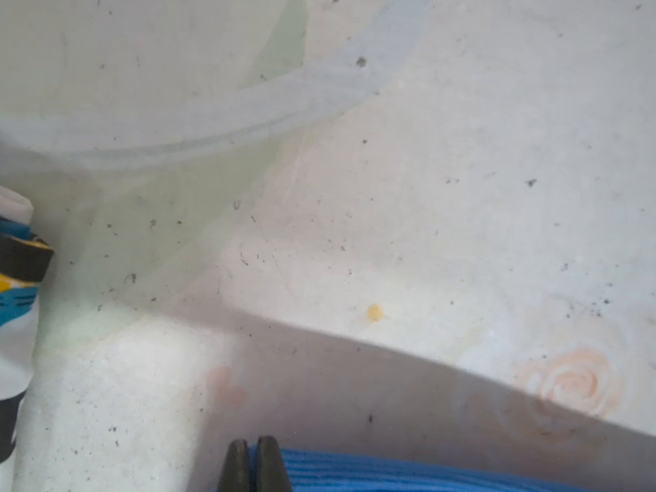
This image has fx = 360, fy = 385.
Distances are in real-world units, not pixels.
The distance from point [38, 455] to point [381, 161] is 6.0 in.
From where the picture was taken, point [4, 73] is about 3.6 in away.
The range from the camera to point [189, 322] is 4.6 in.
